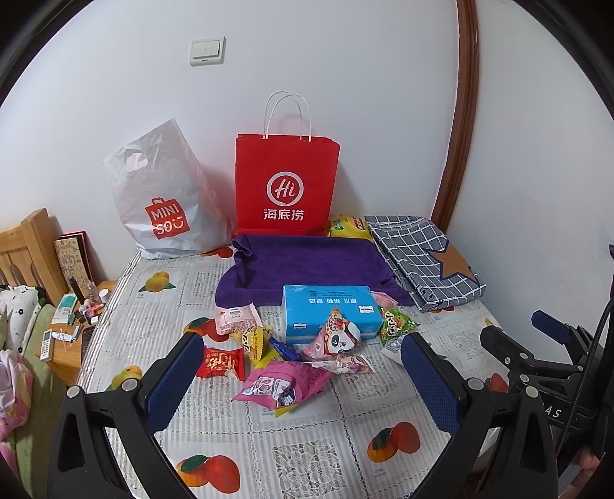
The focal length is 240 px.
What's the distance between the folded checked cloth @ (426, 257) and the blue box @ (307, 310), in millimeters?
424mm.
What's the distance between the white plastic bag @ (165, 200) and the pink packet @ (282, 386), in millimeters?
421mm.
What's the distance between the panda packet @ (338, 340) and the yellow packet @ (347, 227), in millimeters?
399mm.
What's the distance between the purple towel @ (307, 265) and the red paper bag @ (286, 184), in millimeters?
193mm.
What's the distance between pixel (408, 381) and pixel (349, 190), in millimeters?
552mm.
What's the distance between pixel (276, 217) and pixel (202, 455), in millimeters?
506mm.
